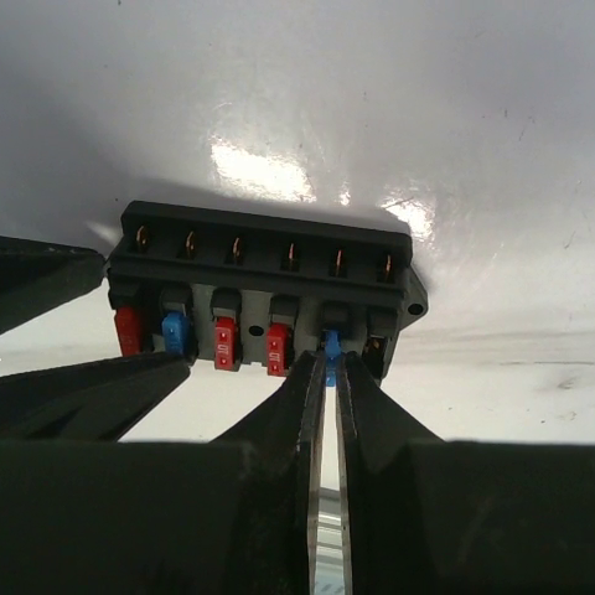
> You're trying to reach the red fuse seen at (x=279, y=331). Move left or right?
Left
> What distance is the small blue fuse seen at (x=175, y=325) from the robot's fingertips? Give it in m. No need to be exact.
About 0.04m
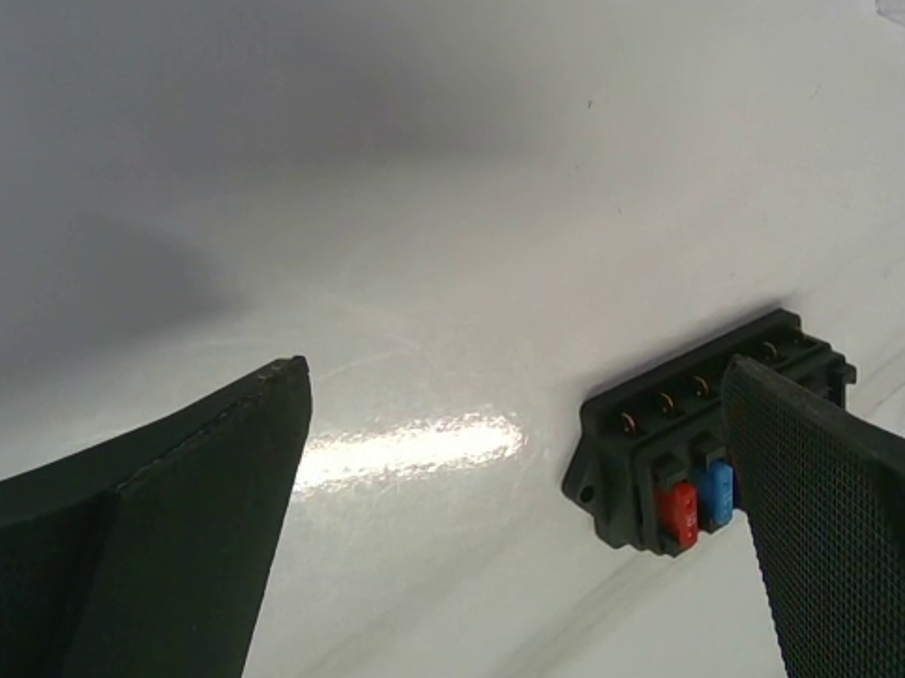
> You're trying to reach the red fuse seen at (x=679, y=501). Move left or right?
Right
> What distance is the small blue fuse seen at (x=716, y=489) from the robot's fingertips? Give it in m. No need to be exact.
About 0.10m
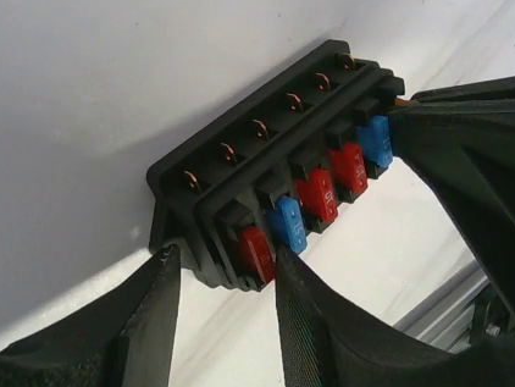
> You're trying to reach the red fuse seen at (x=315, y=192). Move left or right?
Right
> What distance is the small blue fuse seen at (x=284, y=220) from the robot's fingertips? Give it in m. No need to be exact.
About 0.03m
